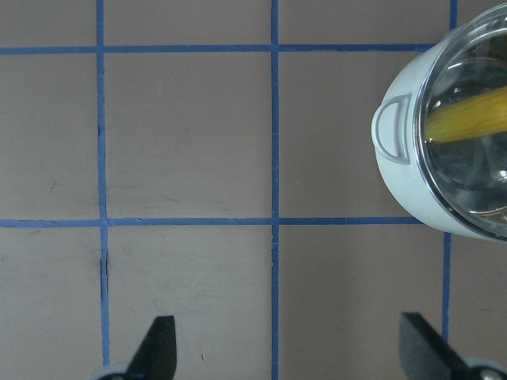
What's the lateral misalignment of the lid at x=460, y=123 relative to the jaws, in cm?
22.2 centimetres to the right, more or less.
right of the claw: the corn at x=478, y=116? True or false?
true
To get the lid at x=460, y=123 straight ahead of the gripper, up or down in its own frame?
It's up in the gripper's frame.
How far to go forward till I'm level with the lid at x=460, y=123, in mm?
The lid at x=460, y=123 is 269 millimetres ahead.
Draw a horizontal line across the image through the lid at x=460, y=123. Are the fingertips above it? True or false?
False.
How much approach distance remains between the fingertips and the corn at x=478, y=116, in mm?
The corn at x=478, y=116 is 268 millimetres ahead.
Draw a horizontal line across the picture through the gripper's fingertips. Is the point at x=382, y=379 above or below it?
In the picture, the point at x=382, y=379 is below the gripper's fingertips.
